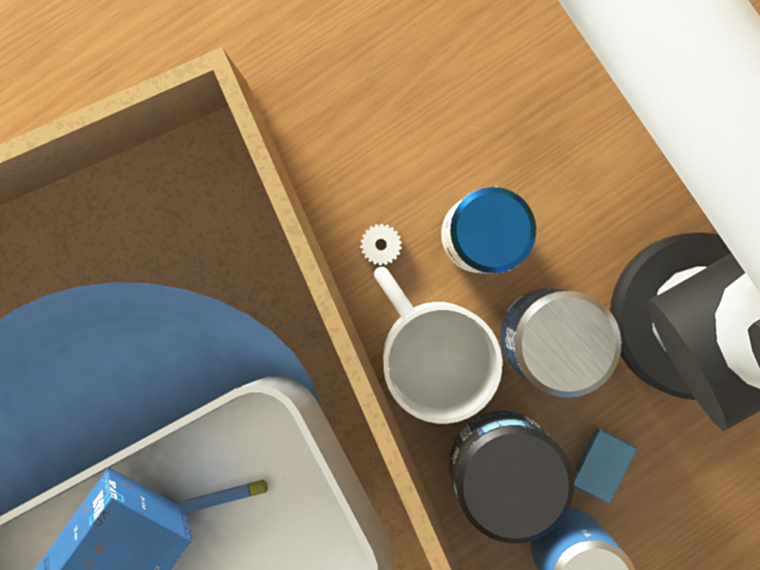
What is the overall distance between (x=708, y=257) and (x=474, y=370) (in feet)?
0.579

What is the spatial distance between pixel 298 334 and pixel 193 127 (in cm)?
16.1

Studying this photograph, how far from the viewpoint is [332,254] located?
1.059 metres

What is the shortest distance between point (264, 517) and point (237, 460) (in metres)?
0.039

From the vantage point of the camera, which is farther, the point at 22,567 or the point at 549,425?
the point at 549,425

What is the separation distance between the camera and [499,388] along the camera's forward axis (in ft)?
3.479

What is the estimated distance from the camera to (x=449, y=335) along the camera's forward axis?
3.464ft

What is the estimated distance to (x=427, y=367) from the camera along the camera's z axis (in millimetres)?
1056

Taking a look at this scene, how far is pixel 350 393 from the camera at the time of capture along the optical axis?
1.057 meters

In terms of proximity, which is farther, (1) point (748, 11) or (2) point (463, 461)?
(2) point (463, 461)

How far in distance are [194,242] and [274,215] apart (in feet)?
0.192

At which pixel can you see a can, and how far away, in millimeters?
[560, 341], 938 millimeters

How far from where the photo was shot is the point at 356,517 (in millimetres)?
882

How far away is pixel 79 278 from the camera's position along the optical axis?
1.056 metres

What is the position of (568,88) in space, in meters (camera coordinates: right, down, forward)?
(0.131, -0.136, 1.058)

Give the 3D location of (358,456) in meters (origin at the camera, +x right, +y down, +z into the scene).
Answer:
(-0.015, 0.119, 1.058)

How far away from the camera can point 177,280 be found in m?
1.056
